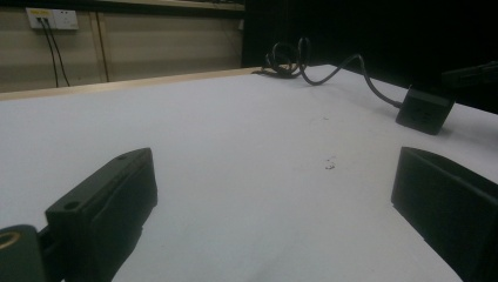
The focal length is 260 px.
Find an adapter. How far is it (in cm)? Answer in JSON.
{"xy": [424, 109], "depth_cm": 36.3}
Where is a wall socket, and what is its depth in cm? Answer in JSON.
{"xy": [52, 19], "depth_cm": 108.8}
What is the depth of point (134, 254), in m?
0.160
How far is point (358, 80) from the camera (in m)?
0.596
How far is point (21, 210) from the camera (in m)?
0.178
